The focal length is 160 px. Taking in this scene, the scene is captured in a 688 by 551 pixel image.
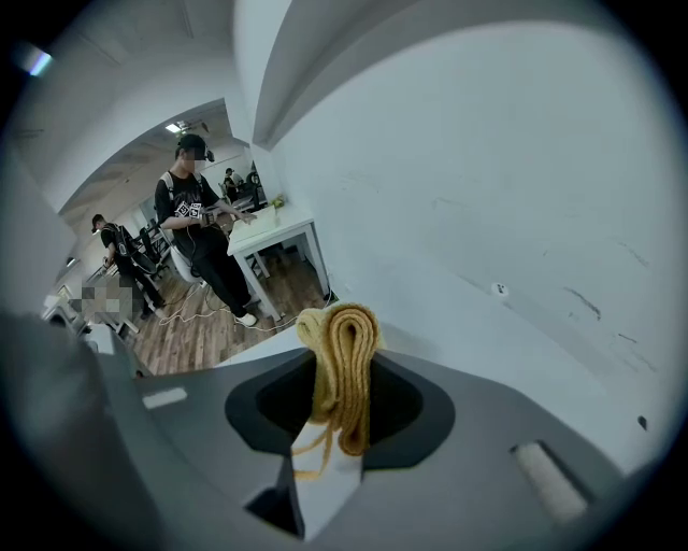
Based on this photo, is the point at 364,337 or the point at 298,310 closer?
the point at 364,337

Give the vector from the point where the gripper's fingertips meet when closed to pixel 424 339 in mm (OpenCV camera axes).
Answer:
(76, 6, 22)

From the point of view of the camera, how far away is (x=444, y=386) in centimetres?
5.6

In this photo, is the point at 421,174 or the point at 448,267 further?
the point at 448,267

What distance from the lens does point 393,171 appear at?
34.1 cm

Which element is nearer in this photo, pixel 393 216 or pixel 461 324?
pixel 461 324

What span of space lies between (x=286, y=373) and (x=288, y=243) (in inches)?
91.95

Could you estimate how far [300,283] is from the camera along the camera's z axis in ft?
5.680

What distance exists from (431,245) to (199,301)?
2.766 metres

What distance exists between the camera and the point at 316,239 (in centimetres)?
120.6

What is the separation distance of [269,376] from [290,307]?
1.551 metres

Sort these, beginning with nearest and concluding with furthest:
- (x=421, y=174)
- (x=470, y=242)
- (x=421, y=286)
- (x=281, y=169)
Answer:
(x=421, y=286)
(x=470, y=242)
(x=421, y=174)
(x=281, y=169)

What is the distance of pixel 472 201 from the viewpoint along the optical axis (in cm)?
22.1

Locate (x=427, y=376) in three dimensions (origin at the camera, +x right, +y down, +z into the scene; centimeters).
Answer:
(3.9, 5.0, 6.6)

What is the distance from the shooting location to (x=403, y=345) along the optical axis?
12.9 cm

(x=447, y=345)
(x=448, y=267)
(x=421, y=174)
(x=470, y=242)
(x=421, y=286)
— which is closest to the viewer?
(x=447, y=345)

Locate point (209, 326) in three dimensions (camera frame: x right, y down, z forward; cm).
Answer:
(-154.2, 61.9, 147.2)

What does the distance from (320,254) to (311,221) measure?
29.8cm

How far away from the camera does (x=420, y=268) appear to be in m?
0.196

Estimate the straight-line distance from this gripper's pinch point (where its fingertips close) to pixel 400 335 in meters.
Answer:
0.065

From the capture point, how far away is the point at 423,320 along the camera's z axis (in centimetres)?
14.4

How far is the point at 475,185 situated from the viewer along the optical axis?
20.4cm

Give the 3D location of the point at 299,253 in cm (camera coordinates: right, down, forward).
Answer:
(-59.7, -24.0, 205.9)

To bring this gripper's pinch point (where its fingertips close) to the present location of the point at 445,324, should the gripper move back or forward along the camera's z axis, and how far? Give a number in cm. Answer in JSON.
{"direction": "forward", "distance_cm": 2.8}

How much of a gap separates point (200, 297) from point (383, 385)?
283.9cm

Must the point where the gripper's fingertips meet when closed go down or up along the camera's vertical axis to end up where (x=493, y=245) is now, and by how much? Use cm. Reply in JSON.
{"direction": "up", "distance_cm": 9.7}

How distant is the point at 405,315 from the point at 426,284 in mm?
50
